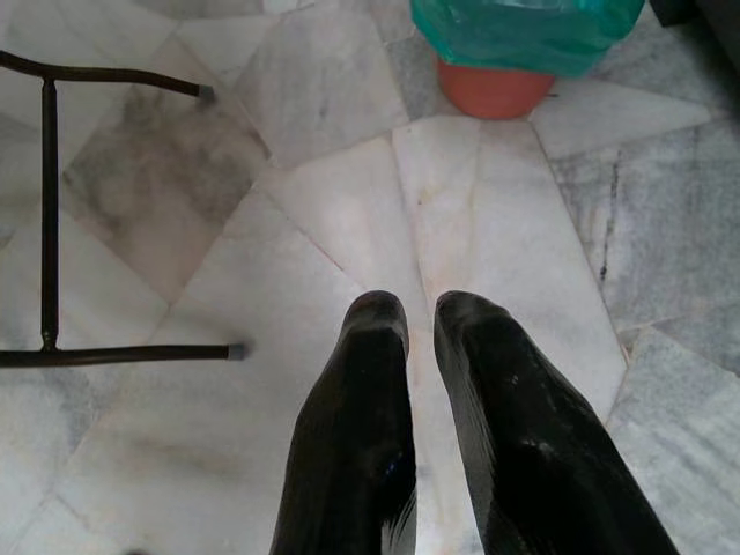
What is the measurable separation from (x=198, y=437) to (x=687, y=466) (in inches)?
26.65

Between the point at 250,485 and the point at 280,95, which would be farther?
the point at 280,95

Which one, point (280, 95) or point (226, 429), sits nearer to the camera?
point (226, 429)

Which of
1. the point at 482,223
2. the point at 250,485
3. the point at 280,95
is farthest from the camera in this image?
the point at 280,95

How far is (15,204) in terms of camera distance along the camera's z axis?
0.825m

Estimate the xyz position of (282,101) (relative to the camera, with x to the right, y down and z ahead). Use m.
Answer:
(-0.158, -0.304, 0.828)

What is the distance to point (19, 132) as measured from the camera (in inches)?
33.78

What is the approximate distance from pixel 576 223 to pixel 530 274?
0.378 feet

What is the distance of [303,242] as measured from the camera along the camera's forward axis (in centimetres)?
74.7

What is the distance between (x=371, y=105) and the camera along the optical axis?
81.4 cm

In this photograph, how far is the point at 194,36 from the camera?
2.887 ft

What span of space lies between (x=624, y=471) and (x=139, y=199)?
87.0 centimetres

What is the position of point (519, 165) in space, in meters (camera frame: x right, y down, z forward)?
(0.244, -0.175, 0.765)

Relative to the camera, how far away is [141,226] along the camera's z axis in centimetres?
78.7

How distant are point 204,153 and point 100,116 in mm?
223

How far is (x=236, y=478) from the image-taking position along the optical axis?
64.9 centimetres

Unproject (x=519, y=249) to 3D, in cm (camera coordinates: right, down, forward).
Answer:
(23.1, -3.5, 72.3)

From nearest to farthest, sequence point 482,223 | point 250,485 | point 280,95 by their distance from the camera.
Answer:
1. point 250,485
2. point 482,223
3. point 280,95

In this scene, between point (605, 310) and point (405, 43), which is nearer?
point (605, 310)

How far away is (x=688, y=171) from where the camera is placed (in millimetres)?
750

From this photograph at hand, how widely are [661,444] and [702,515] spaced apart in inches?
3.65

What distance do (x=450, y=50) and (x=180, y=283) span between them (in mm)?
530

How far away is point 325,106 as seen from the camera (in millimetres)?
819
